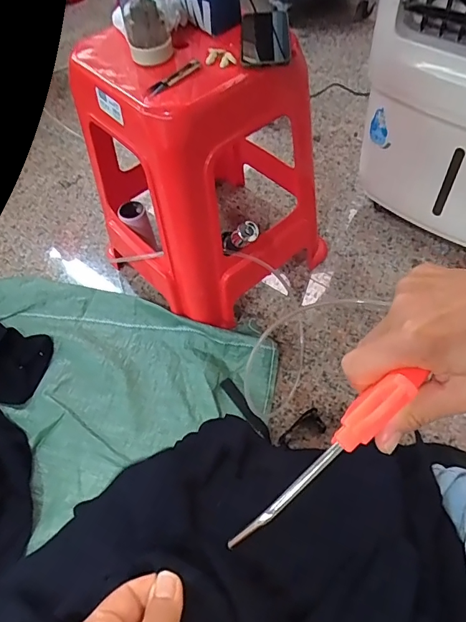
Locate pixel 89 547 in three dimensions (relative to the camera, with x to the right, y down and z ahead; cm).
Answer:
(-11.7, 19.3, 36.0)

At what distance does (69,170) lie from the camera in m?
1.31

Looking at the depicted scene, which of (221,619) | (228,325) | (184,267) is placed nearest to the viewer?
(221,619)

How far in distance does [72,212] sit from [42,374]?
50.1cm

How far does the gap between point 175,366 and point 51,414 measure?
267 mm

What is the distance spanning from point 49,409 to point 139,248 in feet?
1.23

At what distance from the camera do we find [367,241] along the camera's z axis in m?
1.09

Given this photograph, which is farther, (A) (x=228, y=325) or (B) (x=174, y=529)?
(A) (x=228, y=325)

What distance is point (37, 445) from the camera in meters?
0.86

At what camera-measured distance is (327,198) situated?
3.857 ft

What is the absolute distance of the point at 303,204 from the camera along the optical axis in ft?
3.06

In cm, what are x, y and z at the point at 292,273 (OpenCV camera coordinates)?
(14.3, -9.1, 106.0)

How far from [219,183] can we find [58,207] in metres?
0.46

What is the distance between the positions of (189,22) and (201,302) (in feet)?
1.60

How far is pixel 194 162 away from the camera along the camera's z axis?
0.66 metres

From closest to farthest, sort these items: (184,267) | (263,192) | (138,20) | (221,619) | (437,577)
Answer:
(221,619)
(437,577)
(138,20)
(184,267)
(263,192)

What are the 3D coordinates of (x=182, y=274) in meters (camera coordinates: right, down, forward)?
(-0.097, -0.070, 0.845)

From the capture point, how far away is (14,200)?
126.5cm

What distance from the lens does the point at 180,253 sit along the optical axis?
804 mm

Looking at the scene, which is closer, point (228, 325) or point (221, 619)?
point (221, 619)

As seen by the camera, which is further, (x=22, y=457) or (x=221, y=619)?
(x=22, y=457)

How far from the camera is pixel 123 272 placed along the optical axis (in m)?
1.08

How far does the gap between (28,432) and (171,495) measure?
637mm
